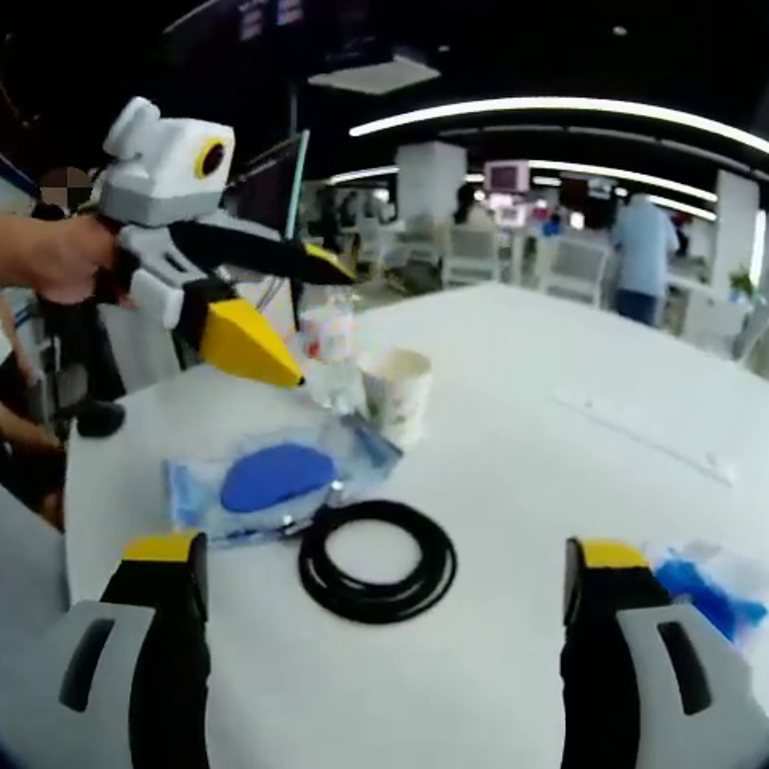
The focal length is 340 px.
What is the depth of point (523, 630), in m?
0.166
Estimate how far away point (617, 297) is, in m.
2.017
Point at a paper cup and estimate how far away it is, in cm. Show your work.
Position in the image: (385, 367)
Endpoints: (392, 350), (408, 443)
Size in the image = √((408 - 392)² + (443 - 350)²) = 94 px
True size ≈ 9.8 cm
Distance from the camera = focal length · true size / size in the image = 340 · 9.8 / 94 = 35.4 cm
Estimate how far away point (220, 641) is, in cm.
16.0
